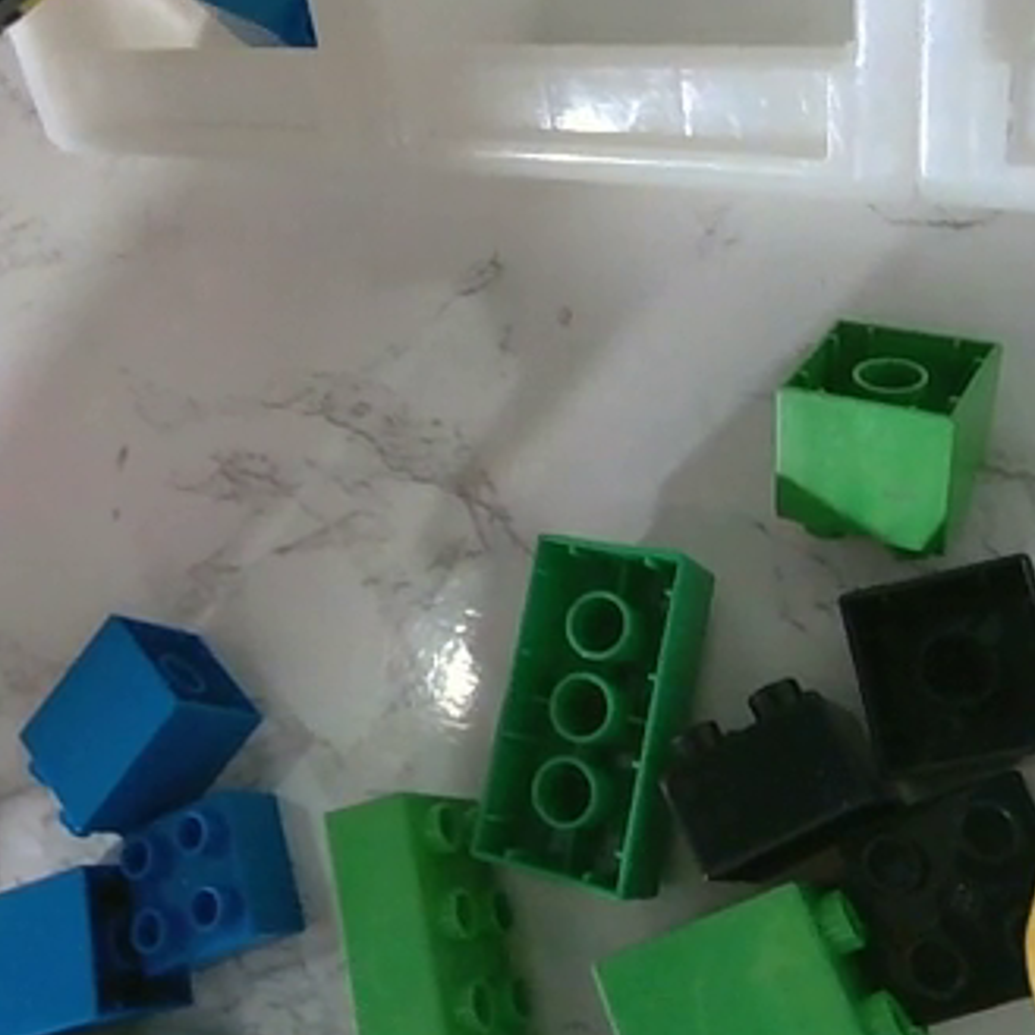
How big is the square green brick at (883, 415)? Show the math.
Real size ≈ 4.1 cm
Edges: (865, 536), (897, 331)
Size in the image = √((897 - 865)² + (536 - 331)²) = 207 px
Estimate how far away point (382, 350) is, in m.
0.312
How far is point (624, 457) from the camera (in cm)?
27.0
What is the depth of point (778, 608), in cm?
24.3
